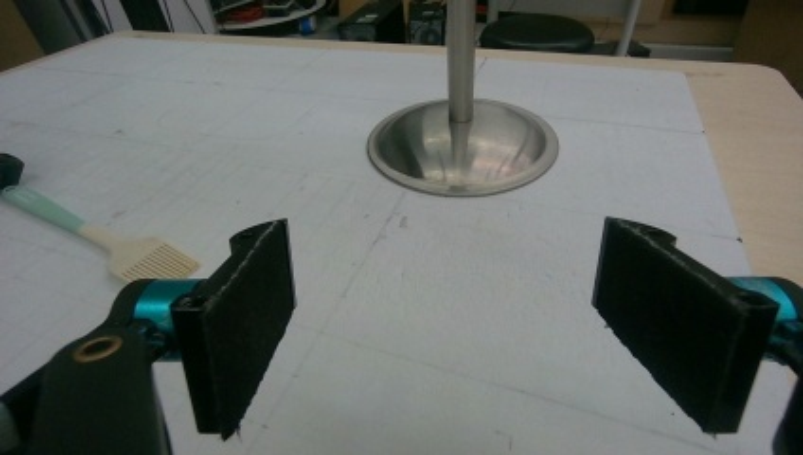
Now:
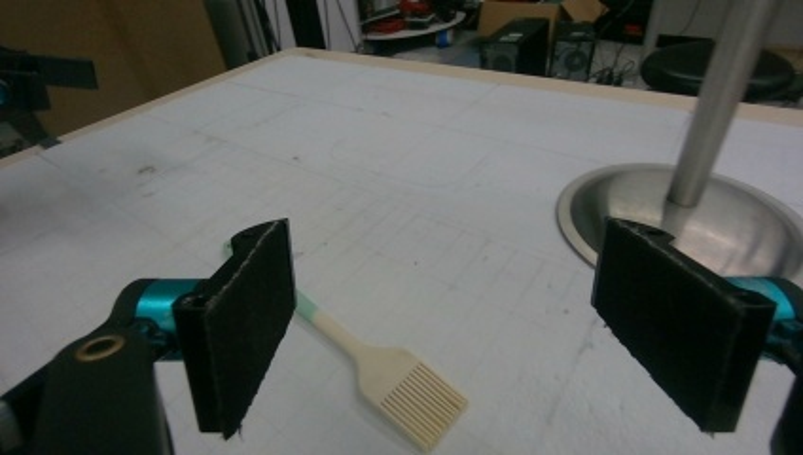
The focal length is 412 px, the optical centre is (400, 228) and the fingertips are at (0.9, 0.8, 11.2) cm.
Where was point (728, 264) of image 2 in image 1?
[503, 164]
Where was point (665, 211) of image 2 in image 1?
[451, 129]
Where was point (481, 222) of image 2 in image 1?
[301, 161]
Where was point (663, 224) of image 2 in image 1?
[452, 142]
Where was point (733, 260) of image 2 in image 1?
[507, 161]
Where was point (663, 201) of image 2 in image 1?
[448, 122]
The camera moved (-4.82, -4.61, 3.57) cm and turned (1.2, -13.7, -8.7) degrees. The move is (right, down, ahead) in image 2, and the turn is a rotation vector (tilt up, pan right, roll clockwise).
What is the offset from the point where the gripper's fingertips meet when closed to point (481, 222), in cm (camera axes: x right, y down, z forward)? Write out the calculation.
Match in image 1: (301, 161)
Lens distortion: small
With the camera's turn undone = (301, 161) rotated by (-1.2, 13.7, 8.7) degrees = (411, 165)
Shift in x = 411 - 481 = -70 px
Pixels from centre = 411 - 400 = 11 px
Depth = (focal length * move right - pixels from centre * move ahead) / shift = (412 * (-4.82) - 11 * 3.57) / (-70) = (-1985.84 - 39.27) / (-70) = -2025.11 / (-70) = 28.9 cm
Right of the camera = (x - centre x) * depth / focal length = (481 - 400) * 28.9 / 412 = 5.7 cm
Down from the camera = (y - centre y) * depth / focal length = (222 - 228) * 28.9 / 412 = -0.4 cm
Offset = (right, down, depth) - fingertips = (5.7, -0.4, 28.9) - (0.9, 0.8, 11.2) = (4.8, -1.2, 17.7) cm
Between the fingers? no
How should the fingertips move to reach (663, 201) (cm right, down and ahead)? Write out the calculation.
Match in image 1: (448, 122)
Lens distortion: small
With the camera's turn undone = (448, 122) rotated by (-1.2, 13.7, 8.7) degrees = (568, 141)
Shift in x = 568 - 663 = -95 px
Pixels from centre = 568 - 400 = 168 px
Depth = (focal length * move right - pixels from centre * move ahead) / shift = (412 * (-4.82) - 168 * 3.57) / (-95) = (-1985.84 - 599.76) / (-95) = -2585.6 / (-95) = 27.2 cm
Right of the camera: about 17.5 cm
Down from the camera: about -1.8 cm
Offset = (right, down, depth) - fingertips = (17.5, -1.8, 27.2) - (0.9, 0.8, 11.2) = (16.6, -2.6, 16.0) cm
Between the fingers? no
